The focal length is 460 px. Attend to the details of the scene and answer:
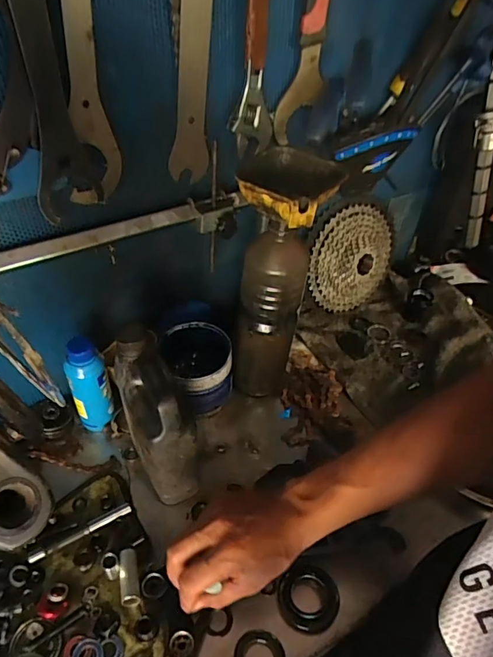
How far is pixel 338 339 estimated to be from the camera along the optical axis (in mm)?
758

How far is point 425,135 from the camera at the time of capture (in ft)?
2.30

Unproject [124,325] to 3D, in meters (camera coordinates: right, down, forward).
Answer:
(-0.163, -0.003, 0.598)

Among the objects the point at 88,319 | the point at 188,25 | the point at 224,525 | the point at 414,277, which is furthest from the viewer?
the point at 414,277

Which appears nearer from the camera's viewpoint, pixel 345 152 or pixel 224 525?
pixel 224 525

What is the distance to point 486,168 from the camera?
2.275 ft

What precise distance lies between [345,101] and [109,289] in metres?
0.37

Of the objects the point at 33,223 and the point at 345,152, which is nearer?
the point at 33,223

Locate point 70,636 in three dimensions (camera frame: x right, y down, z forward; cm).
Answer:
(-17.8, 31.2, 42.7)

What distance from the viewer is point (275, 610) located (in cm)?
45.7

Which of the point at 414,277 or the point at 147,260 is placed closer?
the point at 147,260

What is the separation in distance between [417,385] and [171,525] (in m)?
0.40

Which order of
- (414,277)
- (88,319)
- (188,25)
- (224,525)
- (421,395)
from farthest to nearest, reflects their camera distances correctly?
1. (414,277)
2. (421,395)
3. (88,319)
4. (188,25)
5. (224,525)

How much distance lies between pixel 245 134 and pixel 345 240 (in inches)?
9.90

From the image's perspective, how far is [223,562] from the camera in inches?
15.00

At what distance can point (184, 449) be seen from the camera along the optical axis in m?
0.46

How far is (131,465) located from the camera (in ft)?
1.91

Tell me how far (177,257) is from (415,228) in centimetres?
46.7

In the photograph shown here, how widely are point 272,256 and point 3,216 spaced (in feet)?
0.91

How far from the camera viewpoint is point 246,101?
0.52 meters

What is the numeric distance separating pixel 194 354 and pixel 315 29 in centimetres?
41.4

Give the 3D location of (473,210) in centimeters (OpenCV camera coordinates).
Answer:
(32.9, -16.9, 73.0)

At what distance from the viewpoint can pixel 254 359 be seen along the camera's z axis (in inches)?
25.02
